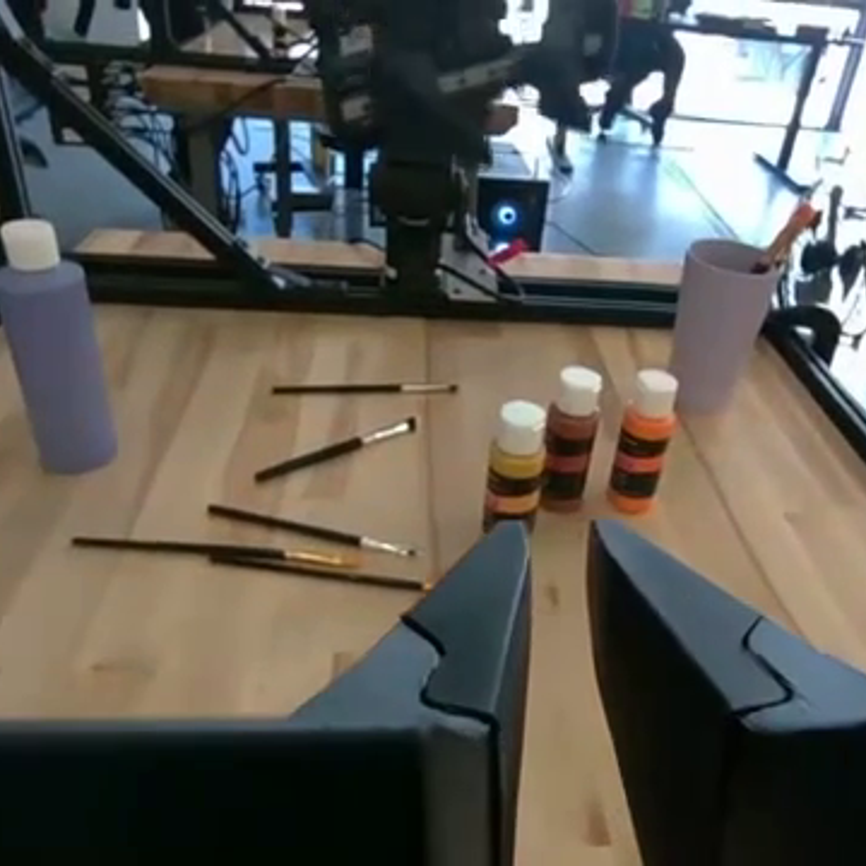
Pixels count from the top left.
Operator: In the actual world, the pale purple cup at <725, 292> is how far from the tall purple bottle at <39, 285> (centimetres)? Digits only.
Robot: 47.0
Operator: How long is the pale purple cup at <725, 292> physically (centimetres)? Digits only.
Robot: 14.1
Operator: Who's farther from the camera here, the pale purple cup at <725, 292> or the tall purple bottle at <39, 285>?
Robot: pale purple cup
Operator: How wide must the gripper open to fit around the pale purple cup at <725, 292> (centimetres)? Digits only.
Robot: 6.5
